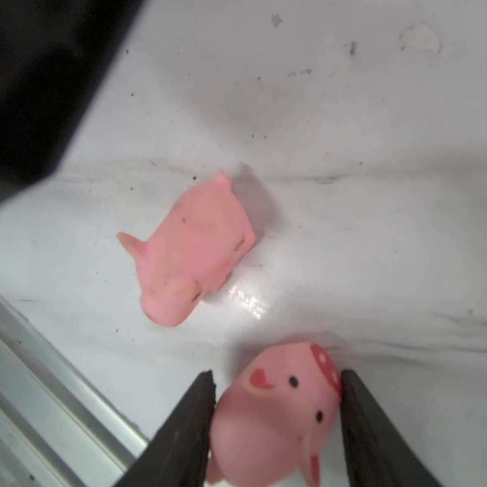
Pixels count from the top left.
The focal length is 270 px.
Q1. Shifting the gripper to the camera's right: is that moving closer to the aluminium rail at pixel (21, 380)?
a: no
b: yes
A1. a

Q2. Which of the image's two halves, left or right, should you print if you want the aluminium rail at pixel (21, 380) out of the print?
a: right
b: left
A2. a

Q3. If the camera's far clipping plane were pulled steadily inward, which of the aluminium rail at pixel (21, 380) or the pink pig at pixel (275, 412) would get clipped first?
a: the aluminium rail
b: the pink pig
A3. a

